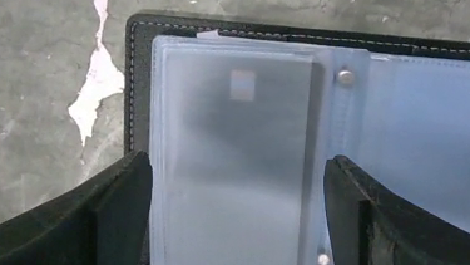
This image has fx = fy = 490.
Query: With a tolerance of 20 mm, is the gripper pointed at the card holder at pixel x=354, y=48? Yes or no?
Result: No
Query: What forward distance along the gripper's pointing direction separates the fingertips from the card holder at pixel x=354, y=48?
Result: 0.041 m
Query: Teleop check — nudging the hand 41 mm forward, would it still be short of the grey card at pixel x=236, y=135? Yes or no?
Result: No
